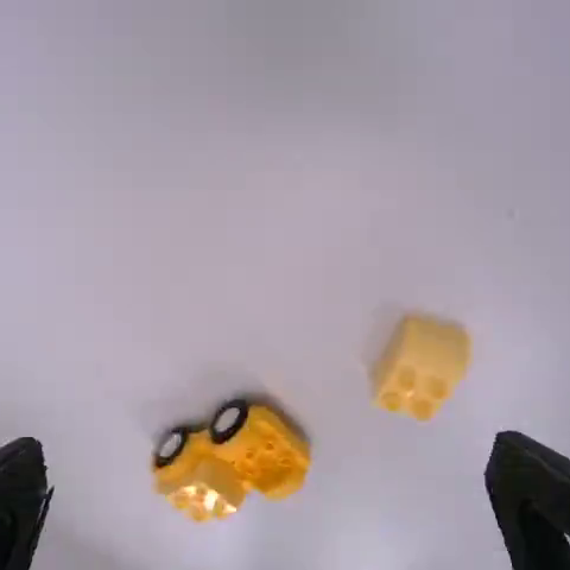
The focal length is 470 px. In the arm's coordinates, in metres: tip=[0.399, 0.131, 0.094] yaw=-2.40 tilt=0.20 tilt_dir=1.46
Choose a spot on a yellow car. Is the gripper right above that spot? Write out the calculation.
Yellow car: pixel (208, 468)
Where the gripper would land: (313, 204)
Error right in the image ~ -0.053 m
Error up in the image ~ -0.156 m
Image right, in the arm's axes = (cos(yaw), sin(yaw)) = (cos(-2.40), sin(-2.40)) = (-0.737, -0.675)
Image up, in the arm's axes = (-sin(yaw), cos(yaw)) = (0.675, -0.737)
Move = error right * image right + error up * image up = -0.053 * (-0.737, -0.675) + (-0.156) * (0.675, -0.737) = (-0.066, 0.151) m
Goal = tip + move = (0.399, 0.131) + (-0.066, 0.151) = (0.333, 0.282) m
Distance to move = sqrt((-0.066)**2 + 0.151**2) = 0.165 m
Lined up (within 0.02 m)? 0.165 >= 0.02, so no
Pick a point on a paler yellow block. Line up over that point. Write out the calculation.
Paler yellow block: pixel (424, 361)
Where the gripper would land: (313, 204)
Error right in the image ~ 0.057 m
Error up in the image ~ -0.070 m
Image right, in the arm's axes = (cos(yaw), sin(yaw)) = (cos(-2.40), sin(-2.40)) = (-0.737, -0.675)
Image up, in the arm's axes = (-sin(yaw), cos(yaw)) = (0.675, -0.737)
Move = error right * image right + error up * image up = 0.057 * (-0.737, -0.675) + (-0.070) * (0.675, -0.737) = (-0.089, 0.013) m
Goal = tip + move = (0.399, 0.131) + (-0.089, 0.013) = (0.310, 0.144) m
Distance to move = sqrt((-0.089)**2 + 0.013**2) = 0.090 m
Lined up to begin with (within 0.02 m)? 0.090 >= 0.02, so no
